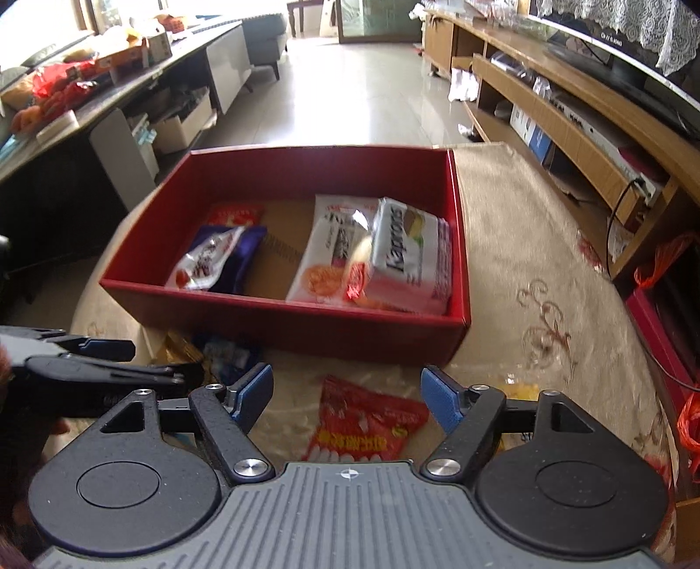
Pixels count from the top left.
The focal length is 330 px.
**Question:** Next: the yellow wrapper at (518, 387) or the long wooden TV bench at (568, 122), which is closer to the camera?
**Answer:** the yellow wrapper

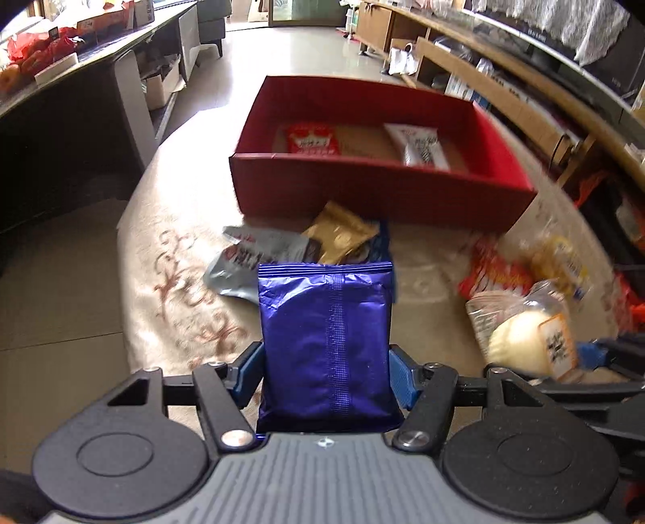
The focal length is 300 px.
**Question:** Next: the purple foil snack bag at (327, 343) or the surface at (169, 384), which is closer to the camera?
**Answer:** the surface at (169, 384)

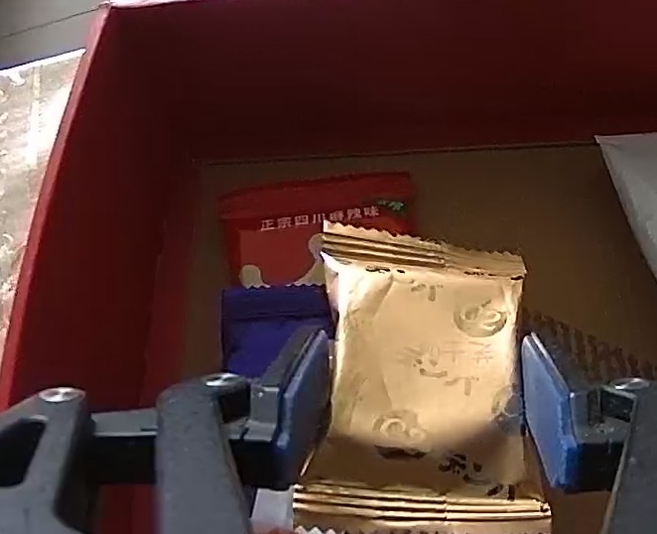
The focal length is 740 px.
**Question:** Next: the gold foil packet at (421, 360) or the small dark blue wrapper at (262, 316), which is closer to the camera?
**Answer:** the gold foil packet

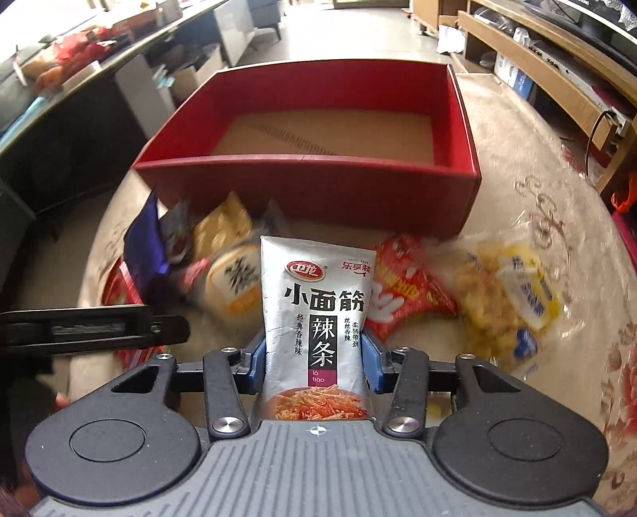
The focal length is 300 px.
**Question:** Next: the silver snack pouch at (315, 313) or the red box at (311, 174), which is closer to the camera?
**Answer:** the silver snack pouch

